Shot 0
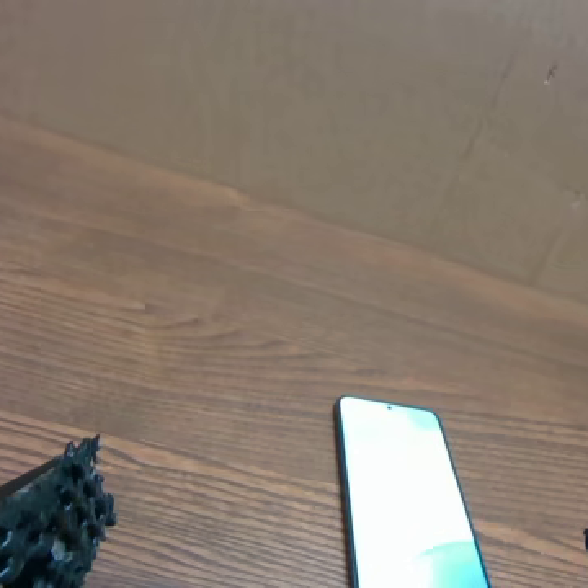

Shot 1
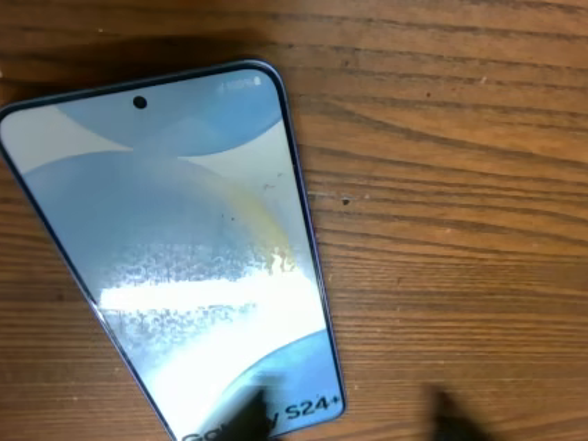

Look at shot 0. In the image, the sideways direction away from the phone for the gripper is left.
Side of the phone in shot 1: left.
